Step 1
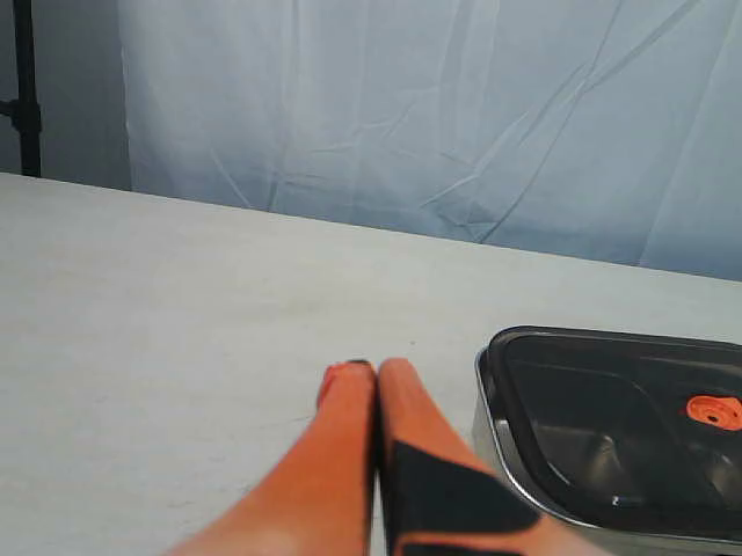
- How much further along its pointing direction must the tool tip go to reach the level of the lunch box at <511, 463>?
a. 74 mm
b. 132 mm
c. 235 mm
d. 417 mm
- b
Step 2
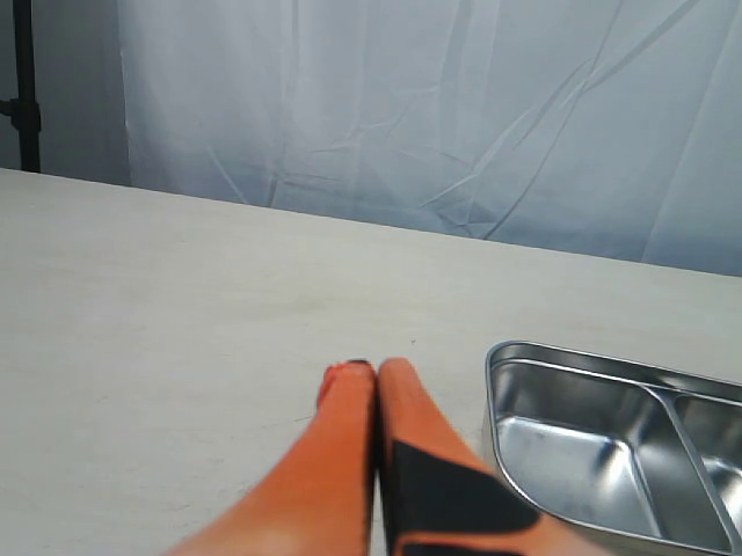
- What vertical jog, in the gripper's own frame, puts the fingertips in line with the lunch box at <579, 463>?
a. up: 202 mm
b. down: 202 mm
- b
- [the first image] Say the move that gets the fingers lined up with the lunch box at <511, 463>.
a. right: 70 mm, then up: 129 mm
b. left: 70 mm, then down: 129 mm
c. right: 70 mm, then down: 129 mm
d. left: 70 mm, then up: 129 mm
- c
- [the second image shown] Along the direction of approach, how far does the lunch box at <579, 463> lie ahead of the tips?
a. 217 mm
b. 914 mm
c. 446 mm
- a
